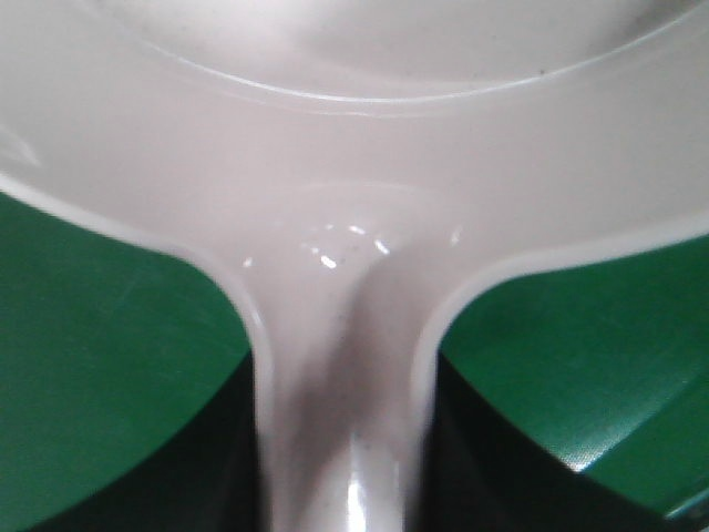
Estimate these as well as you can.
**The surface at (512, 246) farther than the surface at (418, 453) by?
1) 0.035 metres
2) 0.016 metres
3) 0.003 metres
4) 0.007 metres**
1)

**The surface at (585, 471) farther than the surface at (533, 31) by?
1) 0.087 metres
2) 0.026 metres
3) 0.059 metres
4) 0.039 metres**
1)

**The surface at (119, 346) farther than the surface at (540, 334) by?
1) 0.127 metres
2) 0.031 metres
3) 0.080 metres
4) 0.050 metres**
2)

